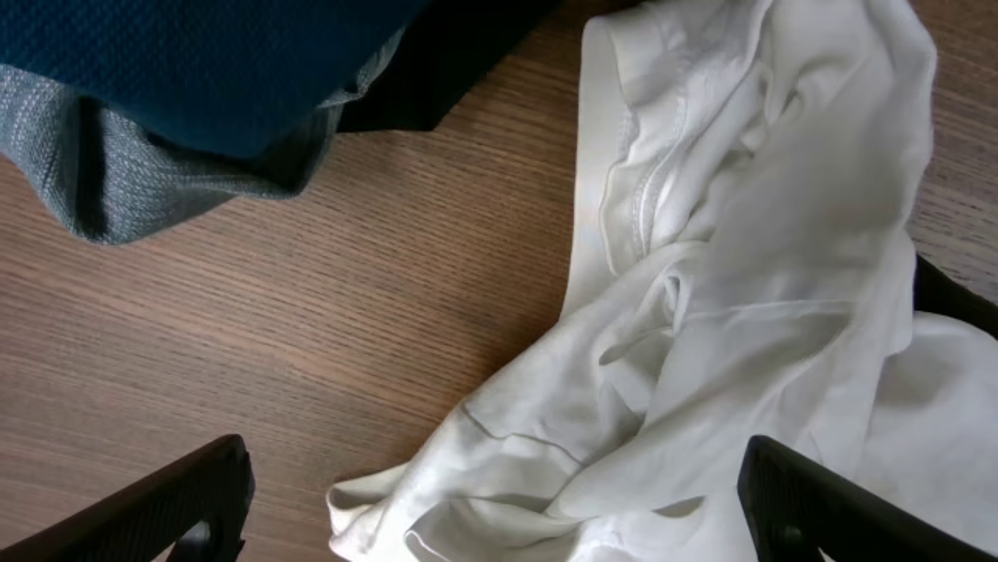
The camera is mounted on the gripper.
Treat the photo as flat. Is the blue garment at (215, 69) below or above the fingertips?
above

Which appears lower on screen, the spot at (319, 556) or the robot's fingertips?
the spot at (319, 556)

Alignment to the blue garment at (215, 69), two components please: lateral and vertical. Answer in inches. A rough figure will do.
2 left / 3 up

